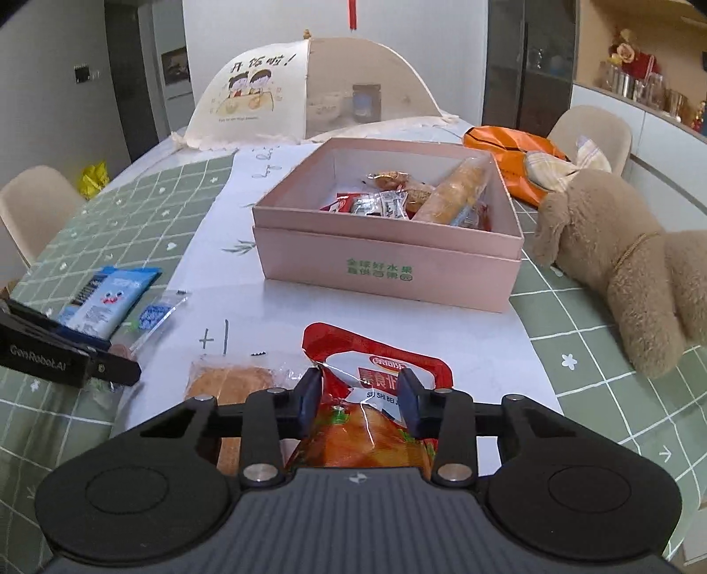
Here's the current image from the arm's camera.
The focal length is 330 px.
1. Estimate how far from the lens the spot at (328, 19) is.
136.2 cm.
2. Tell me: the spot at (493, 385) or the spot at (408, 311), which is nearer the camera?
The spot at (493, 385).
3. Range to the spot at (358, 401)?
11.8 cm.
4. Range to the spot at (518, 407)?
7.8 cm.
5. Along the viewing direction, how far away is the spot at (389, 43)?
150.3 cm.
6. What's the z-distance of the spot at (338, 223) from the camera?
22.4 cm.
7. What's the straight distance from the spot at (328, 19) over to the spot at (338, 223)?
191.1 cm.
